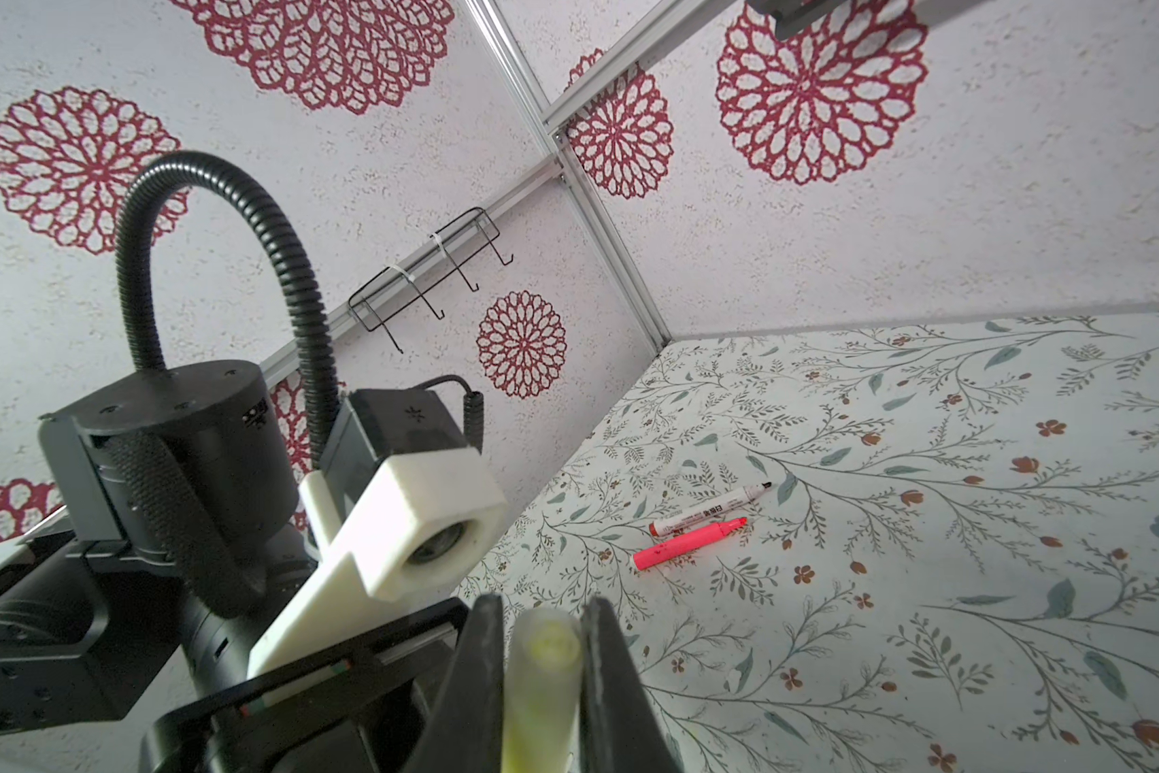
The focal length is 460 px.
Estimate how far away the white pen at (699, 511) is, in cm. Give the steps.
Real span ≈ 13.0 cm
Edges: (650, 531), (771, 484)
Apparent span = √((771 - 650)² + (531 - 484)²) = 130 px
Distance = focal length · real span / apparent span = 460 · 13.0 / 130 = 46.0 cm
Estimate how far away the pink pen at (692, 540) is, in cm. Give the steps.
Real span ≈ 11.8 cm
Edges: (634, 563), (747, 519)
Apparent span = √((747 - 634)² + (563 - 519)²) = 121 px
Distance = focal length · real span / apparent span = 460 · 11.8 / 121 = 44.9 cm
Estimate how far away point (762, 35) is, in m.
0.49
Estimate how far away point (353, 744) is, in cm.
12.1
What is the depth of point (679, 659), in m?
0.38
